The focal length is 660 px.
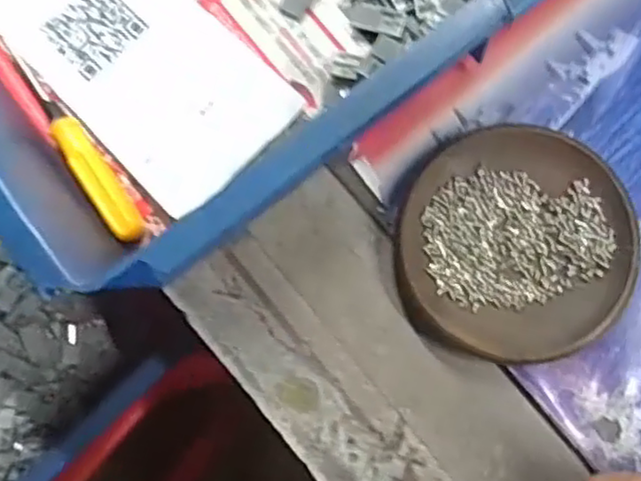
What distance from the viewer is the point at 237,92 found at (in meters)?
0.350

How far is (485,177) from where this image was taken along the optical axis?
32.2 centimetres

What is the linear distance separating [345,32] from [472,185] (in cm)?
10.6

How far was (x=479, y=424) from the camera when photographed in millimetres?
317

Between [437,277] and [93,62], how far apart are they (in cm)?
21.4

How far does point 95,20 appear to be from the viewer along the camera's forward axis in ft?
1.214

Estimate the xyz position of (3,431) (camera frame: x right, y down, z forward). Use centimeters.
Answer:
(-21.9, 13.4, 50.6)

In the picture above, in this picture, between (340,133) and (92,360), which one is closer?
(340,133)

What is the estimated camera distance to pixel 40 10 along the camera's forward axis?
37.4 cm

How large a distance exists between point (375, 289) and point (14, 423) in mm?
316

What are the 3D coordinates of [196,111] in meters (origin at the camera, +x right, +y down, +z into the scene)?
(-0.062, -0.067, 0.350)

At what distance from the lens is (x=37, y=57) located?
1.214ft

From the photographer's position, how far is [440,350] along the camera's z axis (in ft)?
1.065

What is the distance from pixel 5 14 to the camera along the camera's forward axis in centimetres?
37.6

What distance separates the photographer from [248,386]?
0.334 meters

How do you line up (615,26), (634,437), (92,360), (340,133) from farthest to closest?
1. (92,360)
2. (615,26)
3. (634,437)
4. (340,133)

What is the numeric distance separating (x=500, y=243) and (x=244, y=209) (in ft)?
0.424

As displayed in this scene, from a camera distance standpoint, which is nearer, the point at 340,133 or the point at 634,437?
the point at 340,133

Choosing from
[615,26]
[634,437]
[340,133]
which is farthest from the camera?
[615,26]

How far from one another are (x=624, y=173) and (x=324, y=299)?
167 mm

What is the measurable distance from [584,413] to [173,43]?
0.283m

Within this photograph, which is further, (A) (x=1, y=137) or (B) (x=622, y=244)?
(A) (x=1, y=137)

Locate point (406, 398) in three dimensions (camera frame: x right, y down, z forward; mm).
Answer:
(43, 78, 324)
